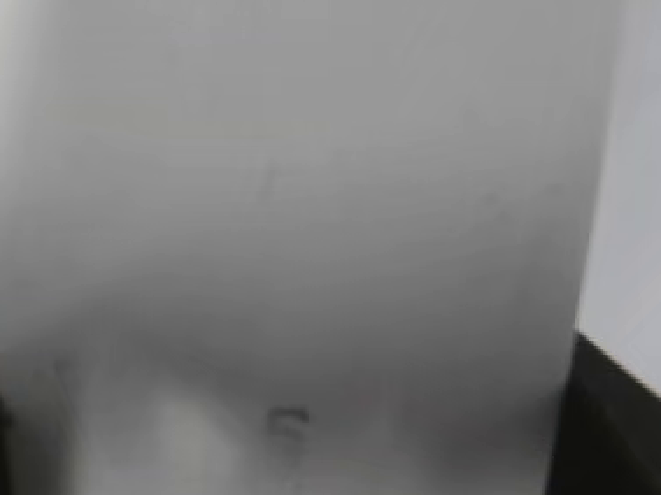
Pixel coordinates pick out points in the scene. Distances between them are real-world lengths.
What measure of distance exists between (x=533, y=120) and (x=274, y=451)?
42 mm

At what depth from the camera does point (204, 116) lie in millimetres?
77

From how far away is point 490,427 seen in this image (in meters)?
0.093

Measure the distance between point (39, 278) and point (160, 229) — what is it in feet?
0.042

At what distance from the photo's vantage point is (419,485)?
9.4cm

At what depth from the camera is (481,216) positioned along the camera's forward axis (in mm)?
84

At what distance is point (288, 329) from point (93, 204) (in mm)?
22

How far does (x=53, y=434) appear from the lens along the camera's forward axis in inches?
3.49

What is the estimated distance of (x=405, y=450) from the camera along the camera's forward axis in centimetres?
9.2

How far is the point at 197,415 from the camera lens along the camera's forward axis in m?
0.088

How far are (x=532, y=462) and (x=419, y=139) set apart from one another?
39mm

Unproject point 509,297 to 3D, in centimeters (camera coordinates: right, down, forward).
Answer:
(1.8, 0.5, 8.9)

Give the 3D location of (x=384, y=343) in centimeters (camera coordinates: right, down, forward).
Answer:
(0.5, 0.9, 8.7)

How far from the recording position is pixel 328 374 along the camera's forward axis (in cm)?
8.8

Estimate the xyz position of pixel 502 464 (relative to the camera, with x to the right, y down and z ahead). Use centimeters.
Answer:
(1.8, 2.3, 9.5)

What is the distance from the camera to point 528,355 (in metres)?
0.092
